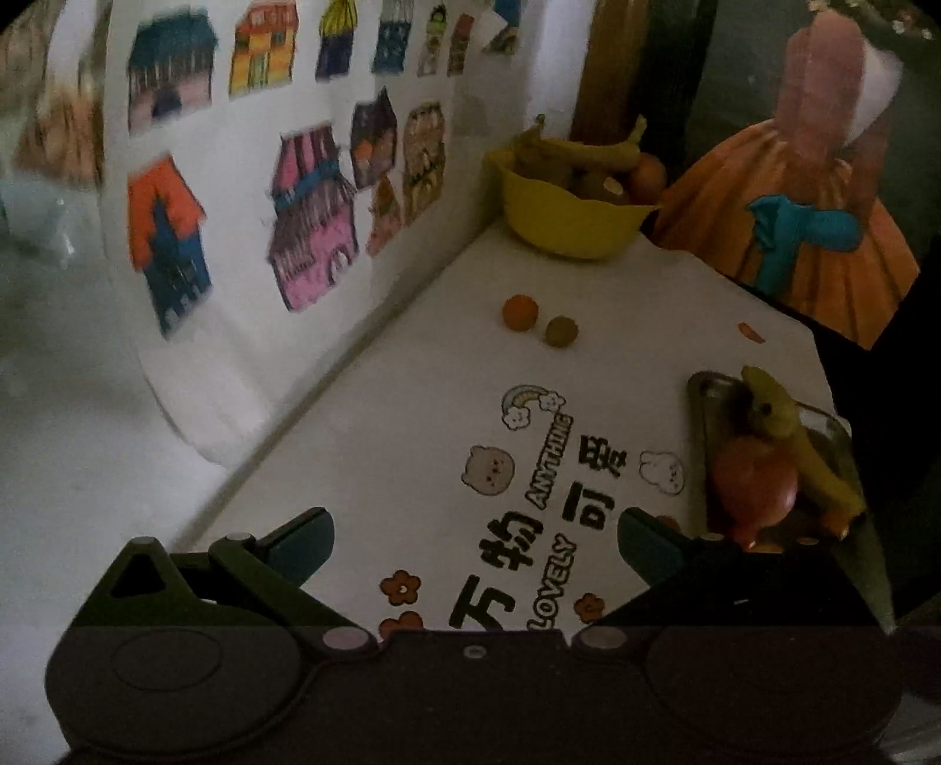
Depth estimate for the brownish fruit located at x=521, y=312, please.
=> Roughly 38cm.
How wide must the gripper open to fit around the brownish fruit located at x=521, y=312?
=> Best guess: 3cm.
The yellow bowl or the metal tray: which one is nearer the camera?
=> Going with the metal tray.
